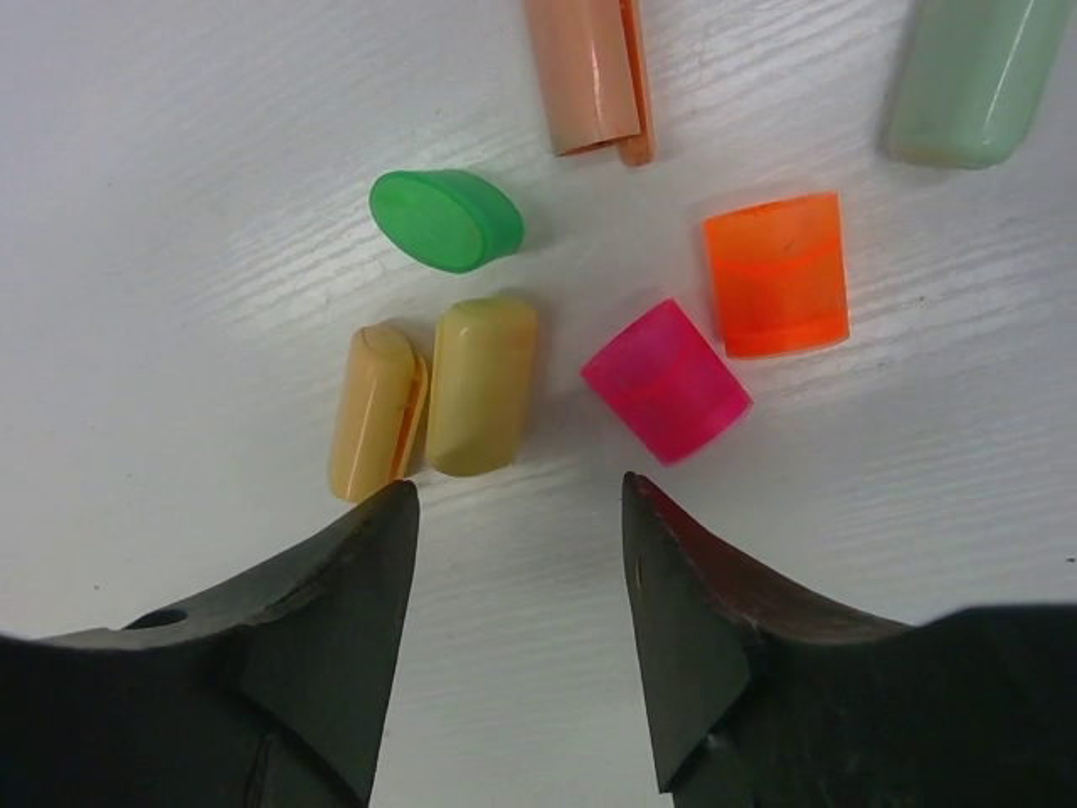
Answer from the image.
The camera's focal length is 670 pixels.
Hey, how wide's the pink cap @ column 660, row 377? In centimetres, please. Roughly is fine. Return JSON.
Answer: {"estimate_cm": 3}
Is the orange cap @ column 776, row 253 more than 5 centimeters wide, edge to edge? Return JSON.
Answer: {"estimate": false}
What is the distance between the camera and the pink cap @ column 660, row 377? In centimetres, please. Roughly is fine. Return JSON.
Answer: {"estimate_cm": 15}
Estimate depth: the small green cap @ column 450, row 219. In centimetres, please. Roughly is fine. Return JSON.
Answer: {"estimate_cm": 13}
